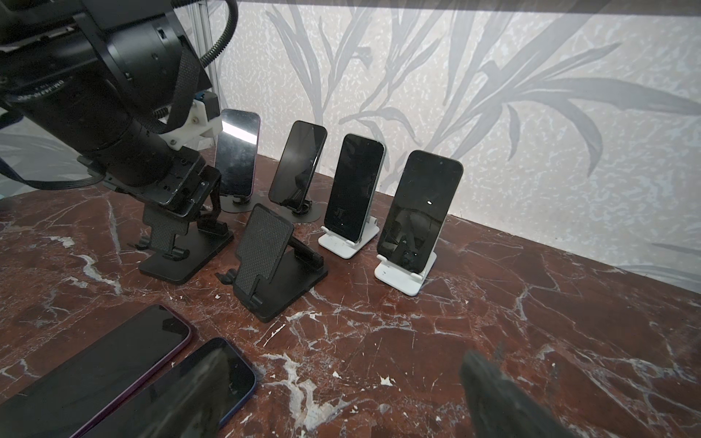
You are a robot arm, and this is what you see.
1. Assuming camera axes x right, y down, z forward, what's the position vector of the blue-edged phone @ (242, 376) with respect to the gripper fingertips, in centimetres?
(-9.4, 8.4, 13.4)
